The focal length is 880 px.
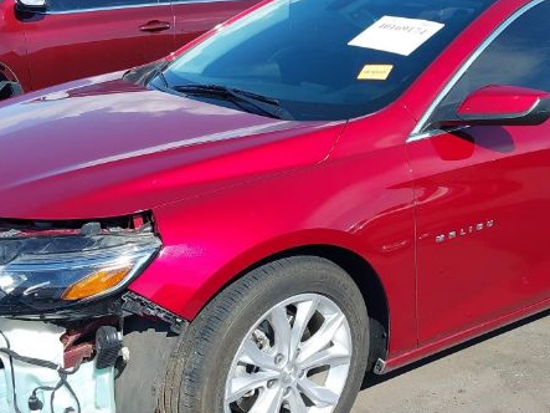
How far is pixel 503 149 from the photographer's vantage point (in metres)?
3.32

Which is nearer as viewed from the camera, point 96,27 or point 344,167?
point 344,167

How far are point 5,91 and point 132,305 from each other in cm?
278

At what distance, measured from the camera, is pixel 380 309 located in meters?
3.18

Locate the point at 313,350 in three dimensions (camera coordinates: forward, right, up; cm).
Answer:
(302, 13, -49)

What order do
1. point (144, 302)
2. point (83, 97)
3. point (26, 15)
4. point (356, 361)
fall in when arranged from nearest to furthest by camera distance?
point (144, 302), point (356, 361), point (83, 97), point (26, 15)

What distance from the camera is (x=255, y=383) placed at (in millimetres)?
2895

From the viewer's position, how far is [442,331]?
3.37 m

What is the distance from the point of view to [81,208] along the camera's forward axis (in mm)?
2640

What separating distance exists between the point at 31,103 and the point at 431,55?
1.68 m

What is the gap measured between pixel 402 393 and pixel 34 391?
5.26ft

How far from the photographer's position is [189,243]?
264 centimetres

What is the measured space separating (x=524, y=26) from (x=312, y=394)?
172 cm

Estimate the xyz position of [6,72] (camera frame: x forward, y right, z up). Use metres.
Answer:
(6.81, -2.01, 1.01)

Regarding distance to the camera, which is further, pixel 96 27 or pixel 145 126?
pixel 96 27

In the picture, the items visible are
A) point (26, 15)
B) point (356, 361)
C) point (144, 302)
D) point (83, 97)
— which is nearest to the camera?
point (144, 302)

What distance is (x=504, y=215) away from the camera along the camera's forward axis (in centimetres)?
336

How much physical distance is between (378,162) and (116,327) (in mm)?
1039

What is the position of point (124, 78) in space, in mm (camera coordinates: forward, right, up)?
(4199, -702, 598)

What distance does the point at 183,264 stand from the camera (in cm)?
262

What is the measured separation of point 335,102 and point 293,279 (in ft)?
2.61

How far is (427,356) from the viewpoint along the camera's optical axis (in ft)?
12.1

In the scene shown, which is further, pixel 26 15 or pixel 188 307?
pixel 26 15
